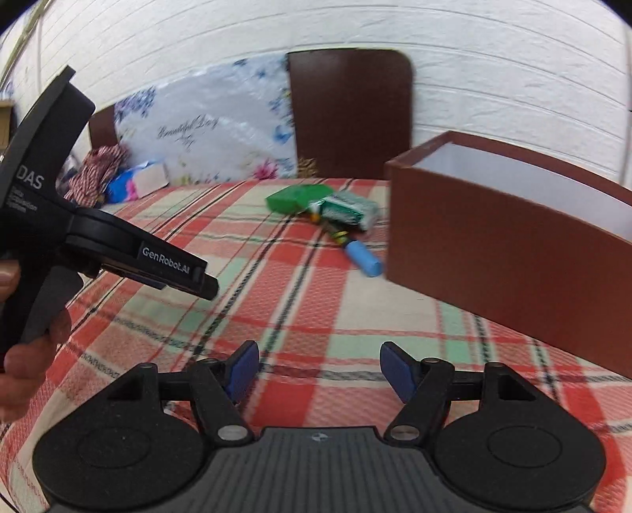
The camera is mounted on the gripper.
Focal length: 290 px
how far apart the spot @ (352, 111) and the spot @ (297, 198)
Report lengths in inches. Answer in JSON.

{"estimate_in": 8.3}

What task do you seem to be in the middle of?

Possibly putting small items into a box

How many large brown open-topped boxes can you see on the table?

Just one

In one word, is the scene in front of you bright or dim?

Bright

